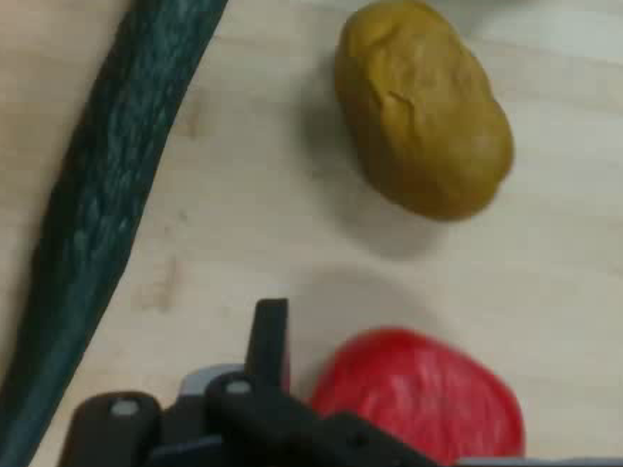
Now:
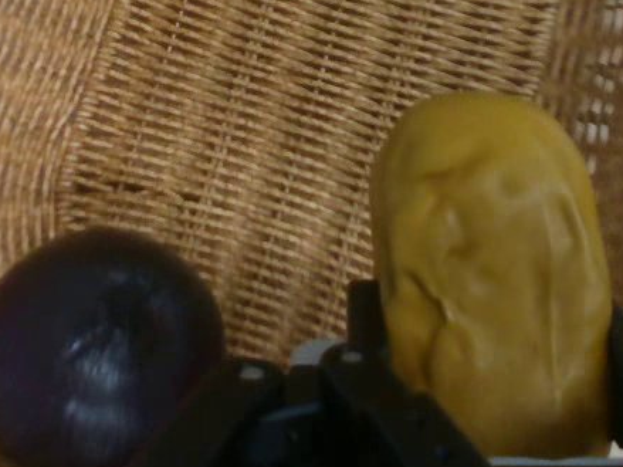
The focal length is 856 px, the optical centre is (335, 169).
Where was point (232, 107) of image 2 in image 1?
out of view
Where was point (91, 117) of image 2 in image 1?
out of view
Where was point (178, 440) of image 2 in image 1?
on the gripper
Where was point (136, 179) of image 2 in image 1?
out of view
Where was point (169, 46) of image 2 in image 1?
out of view
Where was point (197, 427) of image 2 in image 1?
on the gripper
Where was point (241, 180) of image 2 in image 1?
out of view
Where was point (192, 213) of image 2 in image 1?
out of view
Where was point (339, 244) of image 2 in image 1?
out of view
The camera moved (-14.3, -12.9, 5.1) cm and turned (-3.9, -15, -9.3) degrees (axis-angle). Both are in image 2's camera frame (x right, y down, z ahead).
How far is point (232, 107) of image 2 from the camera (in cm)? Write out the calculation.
Same point in image 1: out of view, so can't triangulate
Depth: about 33.0 cm
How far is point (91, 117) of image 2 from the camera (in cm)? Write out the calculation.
Same point in image 1: out of view, so can't triangulate
Depth: about 33.0 cm
